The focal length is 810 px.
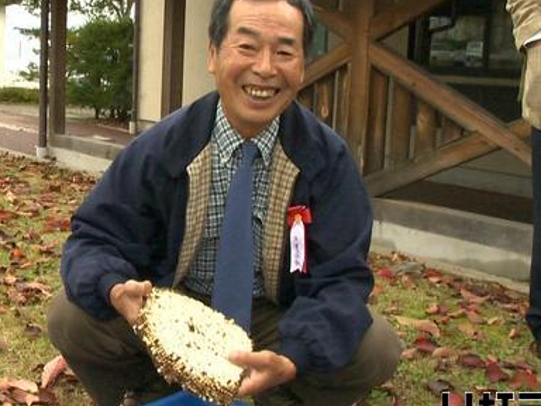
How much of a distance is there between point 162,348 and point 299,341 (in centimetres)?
35

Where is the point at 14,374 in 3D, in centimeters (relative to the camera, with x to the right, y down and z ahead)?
(-102, 69, 321)

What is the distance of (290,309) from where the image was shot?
87.9 inches

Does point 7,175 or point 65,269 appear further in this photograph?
point 7,175

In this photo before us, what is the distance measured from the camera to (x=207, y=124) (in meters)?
2.38

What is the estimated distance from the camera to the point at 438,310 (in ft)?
14.0

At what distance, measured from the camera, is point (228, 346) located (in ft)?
6.81

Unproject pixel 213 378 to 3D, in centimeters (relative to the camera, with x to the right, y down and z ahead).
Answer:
(-14, 42, 195)

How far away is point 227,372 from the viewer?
198cm

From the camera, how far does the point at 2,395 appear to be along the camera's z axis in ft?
9.79

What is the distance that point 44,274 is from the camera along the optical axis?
4.64 m

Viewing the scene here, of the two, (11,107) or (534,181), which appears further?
(11,107)

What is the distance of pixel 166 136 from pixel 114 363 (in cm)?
69

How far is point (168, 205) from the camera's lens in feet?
7.75

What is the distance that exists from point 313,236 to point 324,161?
0.71 ft

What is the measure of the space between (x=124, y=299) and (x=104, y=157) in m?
6.66

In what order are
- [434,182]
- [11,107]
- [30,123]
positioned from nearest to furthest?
[434,182]
[30,123]
[11,107]

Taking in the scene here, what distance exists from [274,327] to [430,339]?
1.53 meters

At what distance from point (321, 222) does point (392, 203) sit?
133 inches

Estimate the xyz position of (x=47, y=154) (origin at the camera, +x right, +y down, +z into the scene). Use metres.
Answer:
(-2.70, -0.59, 9.71)

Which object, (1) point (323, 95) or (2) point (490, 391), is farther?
(1) point (323, 95)

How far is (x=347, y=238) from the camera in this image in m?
2.32

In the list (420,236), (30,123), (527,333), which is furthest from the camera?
(30,123)
